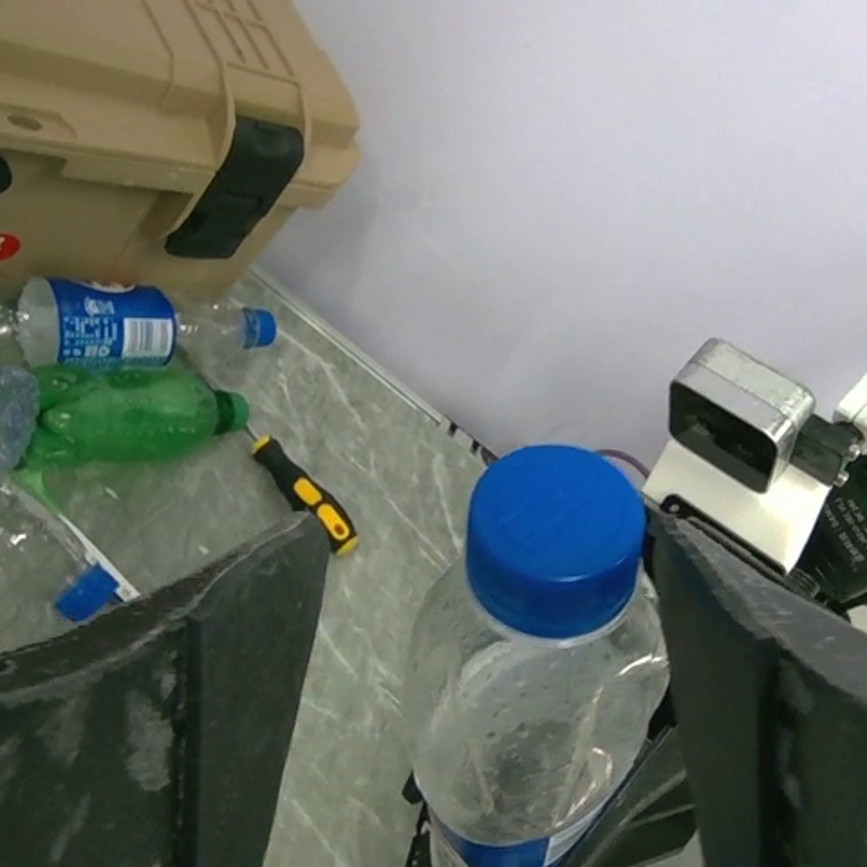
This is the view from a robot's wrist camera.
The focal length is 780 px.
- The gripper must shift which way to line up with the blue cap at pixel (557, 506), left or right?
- right
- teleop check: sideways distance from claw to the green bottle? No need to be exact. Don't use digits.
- twenty-three centimetres left
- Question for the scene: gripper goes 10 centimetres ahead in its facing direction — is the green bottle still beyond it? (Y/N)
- Y
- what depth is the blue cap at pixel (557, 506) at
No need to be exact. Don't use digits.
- thirteen centimetres
